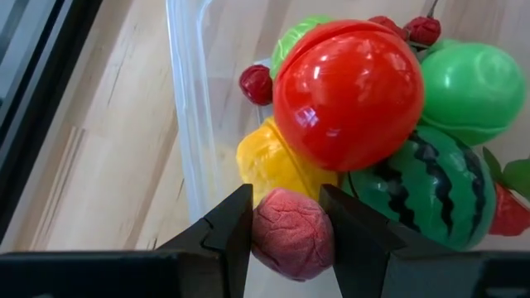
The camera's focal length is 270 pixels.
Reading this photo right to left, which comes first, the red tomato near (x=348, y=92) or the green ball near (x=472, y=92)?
the green ball
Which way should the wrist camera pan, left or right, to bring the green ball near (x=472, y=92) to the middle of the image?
right
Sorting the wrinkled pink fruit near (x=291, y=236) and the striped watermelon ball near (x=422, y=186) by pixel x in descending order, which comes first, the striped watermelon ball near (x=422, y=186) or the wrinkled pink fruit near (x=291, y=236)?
the striped watermelon ball
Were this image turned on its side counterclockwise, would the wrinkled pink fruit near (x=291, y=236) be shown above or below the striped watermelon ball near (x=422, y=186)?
below
